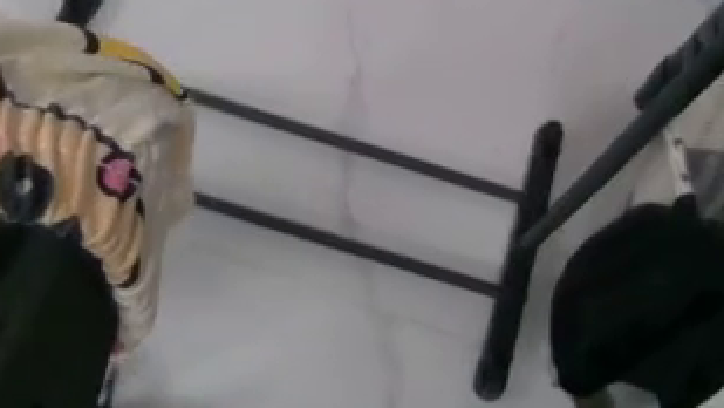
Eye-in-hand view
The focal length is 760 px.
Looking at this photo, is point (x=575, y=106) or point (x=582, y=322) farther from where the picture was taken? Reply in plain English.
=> For point (x=575, y=106) versus point (x=582, y=322), the deeper object is point (x=575, y=106).
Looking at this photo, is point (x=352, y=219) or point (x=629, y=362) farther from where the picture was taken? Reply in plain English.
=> For point (x=352, y=219) versus point (x=629, y=362), the deeper object is point (x=352, y=219).
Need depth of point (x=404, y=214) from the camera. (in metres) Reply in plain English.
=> The z-distance from the camera to point (x=404, y=214) is 1.049 m.
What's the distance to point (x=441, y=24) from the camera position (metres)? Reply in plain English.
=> From the lens, point (x=441, y=24) is about 1.152 m away.
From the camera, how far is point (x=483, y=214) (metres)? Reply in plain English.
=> From where the picture was taken, point (x=483, y=214) is about 1.059 m away.
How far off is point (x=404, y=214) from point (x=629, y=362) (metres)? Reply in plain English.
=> Straight-line distance, point (x=629, y=362) to point (x=404, y=214): 0.455 m.
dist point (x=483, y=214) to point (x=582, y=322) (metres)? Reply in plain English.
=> A string stretched from point (x=483, y=214) to point (x=582, y=322) would measure 0.395 m.
